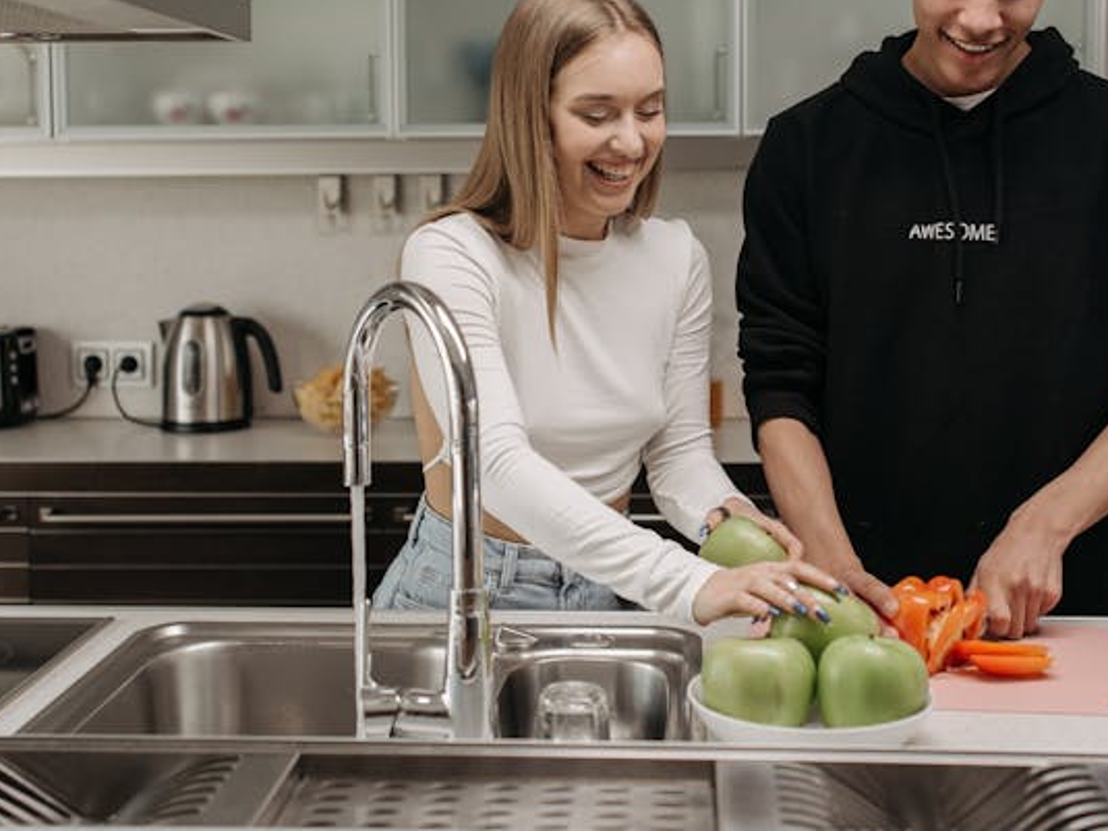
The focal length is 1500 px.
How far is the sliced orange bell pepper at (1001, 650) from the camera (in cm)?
144.2
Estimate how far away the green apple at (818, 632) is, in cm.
128.5
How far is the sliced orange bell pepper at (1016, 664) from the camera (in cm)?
141.9
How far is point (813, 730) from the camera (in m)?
1.198
